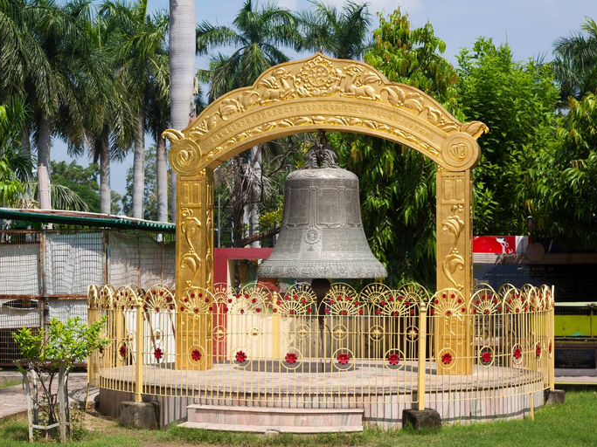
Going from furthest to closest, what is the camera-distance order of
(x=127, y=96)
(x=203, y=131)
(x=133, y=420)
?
(x=127, y=96)
(x=203, y=131)
(x=133, y=420)

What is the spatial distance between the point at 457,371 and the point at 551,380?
4.41ft

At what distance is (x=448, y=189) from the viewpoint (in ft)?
33.9

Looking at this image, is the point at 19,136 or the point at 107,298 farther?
the point at 19,136

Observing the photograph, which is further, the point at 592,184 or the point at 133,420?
the point at 592,184

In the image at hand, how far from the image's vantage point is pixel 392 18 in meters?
17.4

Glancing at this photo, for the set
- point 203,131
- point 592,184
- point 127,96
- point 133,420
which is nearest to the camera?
point 133,420

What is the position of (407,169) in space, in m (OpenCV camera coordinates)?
(2.09, -1.03, 16.25)

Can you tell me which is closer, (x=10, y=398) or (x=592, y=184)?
(x=10, y=398)

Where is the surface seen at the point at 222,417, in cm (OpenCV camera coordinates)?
(-79, 202, 882)

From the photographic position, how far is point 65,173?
65590mm

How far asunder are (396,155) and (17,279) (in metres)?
7.28

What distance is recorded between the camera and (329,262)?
378 inches

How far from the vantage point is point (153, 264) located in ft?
49.2

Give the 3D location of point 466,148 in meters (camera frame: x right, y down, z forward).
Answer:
(2.01, -0.90, 10.22)

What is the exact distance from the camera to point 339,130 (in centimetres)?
1048

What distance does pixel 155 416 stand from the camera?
9331mm

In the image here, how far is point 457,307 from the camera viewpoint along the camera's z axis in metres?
9.79

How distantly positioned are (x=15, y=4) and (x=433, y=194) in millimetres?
16531

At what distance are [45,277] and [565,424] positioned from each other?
28.2 ft

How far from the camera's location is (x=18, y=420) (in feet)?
32.2

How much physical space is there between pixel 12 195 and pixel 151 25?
23757 millimetres

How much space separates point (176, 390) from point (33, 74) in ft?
61.9
